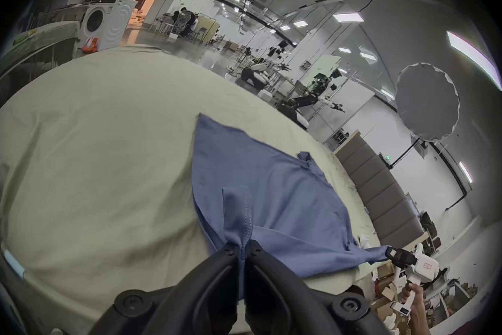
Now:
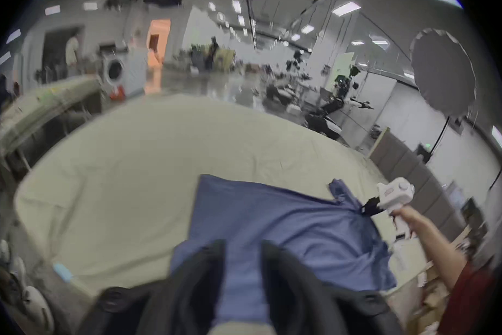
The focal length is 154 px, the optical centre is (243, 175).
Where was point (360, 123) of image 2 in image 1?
[328, 122]
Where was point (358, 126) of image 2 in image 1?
[326, 124]
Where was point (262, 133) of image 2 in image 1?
[241, 106]
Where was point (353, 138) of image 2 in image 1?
[318, 134]
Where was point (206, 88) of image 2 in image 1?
[180, 56]
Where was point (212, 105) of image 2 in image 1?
[193, 68]
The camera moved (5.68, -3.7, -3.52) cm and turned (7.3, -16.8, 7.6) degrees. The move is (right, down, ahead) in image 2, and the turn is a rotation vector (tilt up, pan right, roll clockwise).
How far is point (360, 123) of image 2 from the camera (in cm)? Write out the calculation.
Same point in image 1: (328, 122)
Lens distortion: too large to triangulate
Depth ≈ 240.7 cm
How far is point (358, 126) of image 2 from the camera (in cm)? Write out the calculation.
Same point in image 1: (326, 124)
Lens distortion: too large to triangulate
Depth ≈ 243.5 cm
